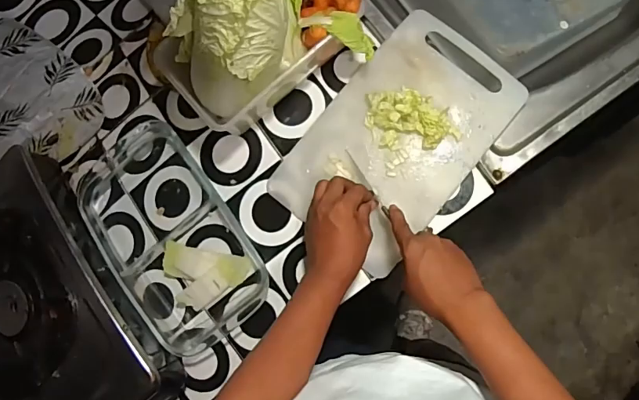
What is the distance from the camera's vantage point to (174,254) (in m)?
0.624

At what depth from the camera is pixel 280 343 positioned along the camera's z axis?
44.8 centimetres

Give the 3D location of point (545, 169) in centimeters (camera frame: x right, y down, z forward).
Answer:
(70.1, -11.4, 139.9)

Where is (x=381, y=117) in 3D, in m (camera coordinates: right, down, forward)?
(0.077, -0.105, 0.607)

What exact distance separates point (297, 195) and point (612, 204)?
4.033ft

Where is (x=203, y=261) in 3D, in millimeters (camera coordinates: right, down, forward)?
(-153, 77, 621)

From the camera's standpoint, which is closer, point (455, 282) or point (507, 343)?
point (507, 343)

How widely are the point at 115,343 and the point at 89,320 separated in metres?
0.043

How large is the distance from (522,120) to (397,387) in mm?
402

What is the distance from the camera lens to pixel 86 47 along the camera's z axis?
636mm

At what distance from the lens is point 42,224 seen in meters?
0.533

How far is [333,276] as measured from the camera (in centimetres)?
51.6

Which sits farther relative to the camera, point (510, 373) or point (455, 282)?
point (455, 282)

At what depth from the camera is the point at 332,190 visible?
56.5 centimetres

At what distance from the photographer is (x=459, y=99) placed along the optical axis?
605 millimetres

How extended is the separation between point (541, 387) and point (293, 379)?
0.227 meters

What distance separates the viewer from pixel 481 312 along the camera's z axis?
0.437m

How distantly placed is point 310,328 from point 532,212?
1.123 m

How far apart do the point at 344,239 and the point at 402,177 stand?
12.7 cm

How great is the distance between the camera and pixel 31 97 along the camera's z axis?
2.043 ft
